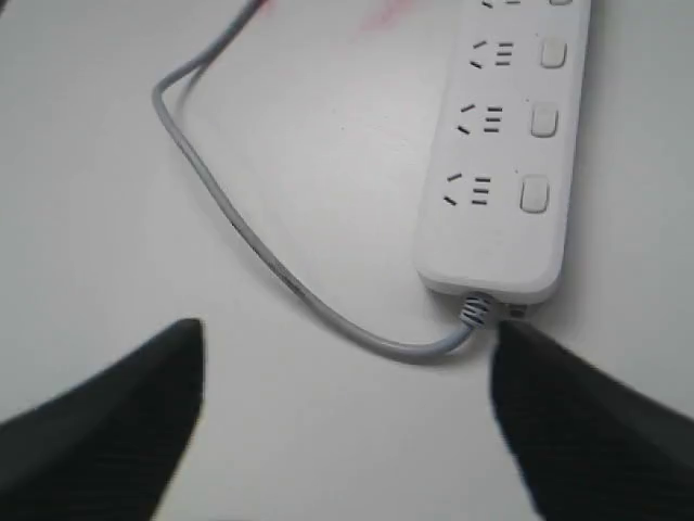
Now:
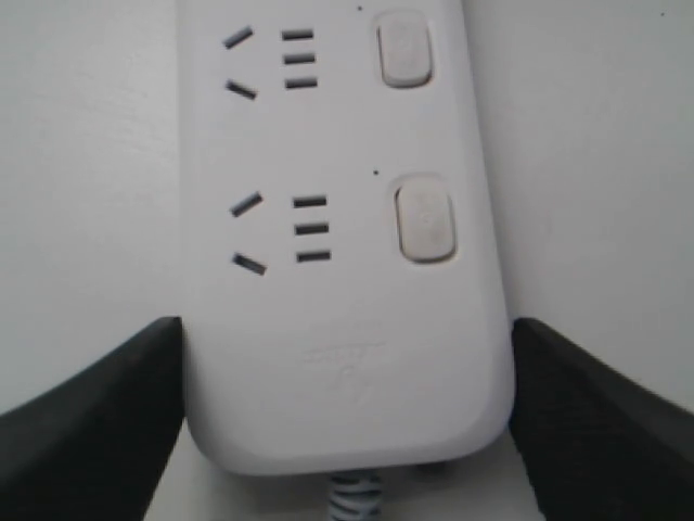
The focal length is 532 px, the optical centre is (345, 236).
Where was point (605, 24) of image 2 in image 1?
[660, 130]
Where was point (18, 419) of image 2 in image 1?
on the gripper
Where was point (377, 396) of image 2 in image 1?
[481, 269]
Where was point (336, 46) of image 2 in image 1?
[496, 127]
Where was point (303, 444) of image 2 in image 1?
[446, 281]
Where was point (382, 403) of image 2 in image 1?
[483, 272]
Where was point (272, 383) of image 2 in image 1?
[439, 255]
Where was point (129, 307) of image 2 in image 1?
[380, 231]
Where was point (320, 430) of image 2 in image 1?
[455, 277]
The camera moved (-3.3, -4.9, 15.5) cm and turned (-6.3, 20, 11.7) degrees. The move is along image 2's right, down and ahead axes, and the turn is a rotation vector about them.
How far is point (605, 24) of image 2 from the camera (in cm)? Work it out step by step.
Match in image 1: (660, 130)
Lens distortion: small
Without the rotation = (660, 130) rotated by (6.3, -20, -11.7) degrees = (422, 45)
Disparity in x = 422 − 605 = -183 px
Pixels from centre = 422 − 345 = 77 px
Depth = (focal length × move right − pixels from centre × move ahead) / disparity = (532 × (-3.3) − 77 × 15.5) / (-183) = (-1755.6 − 1193.5) / (-183) = -2949.1 / (-183) = 16.1 cm
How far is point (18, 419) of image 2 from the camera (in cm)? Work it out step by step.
Match in image 1: it moves with the camera, so can't triangulate
Depth ≈ 7.5 cm
